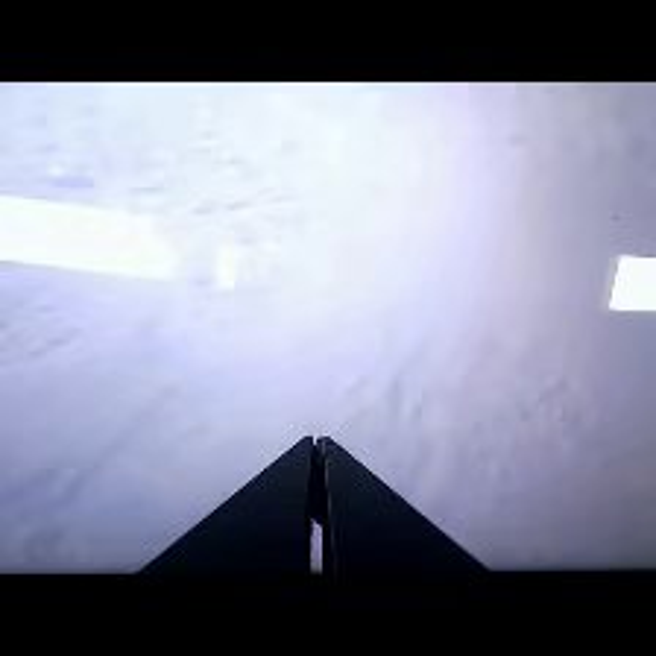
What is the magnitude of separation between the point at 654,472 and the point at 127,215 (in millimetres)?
400

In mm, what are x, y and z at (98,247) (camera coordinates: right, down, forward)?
(-117, -52, 396)

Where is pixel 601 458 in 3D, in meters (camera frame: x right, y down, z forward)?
(0.207, 0.083, 0.491)

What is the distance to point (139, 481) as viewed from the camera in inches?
17.47

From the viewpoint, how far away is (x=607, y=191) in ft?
1.42

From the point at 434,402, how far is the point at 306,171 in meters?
0.17

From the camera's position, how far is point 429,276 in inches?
16.99

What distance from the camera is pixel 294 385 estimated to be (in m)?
0.44

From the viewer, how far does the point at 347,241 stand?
1.368ft

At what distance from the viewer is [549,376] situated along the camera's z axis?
0.47 meters

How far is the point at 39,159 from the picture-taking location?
377mm

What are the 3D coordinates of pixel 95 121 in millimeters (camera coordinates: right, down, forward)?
(-112, -116, 375)

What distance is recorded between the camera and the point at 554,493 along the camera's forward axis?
0.49 metres

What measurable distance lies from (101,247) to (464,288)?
219 millimetres

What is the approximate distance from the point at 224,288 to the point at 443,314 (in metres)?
0.14

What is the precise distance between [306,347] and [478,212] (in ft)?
0.43

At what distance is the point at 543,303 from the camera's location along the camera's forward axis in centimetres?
45.0

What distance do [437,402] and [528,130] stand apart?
17.6 cm
